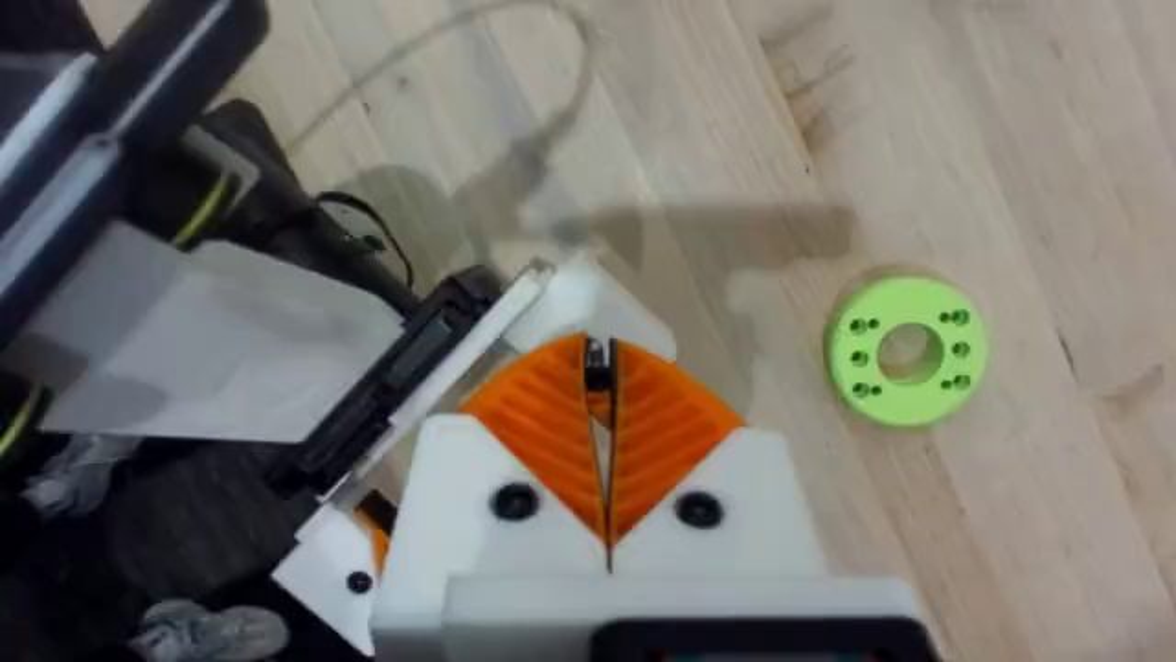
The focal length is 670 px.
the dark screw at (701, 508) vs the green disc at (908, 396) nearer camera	the dark screw
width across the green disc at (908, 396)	9.1 centimeters
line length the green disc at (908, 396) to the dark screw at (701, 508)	31.7 centimeters
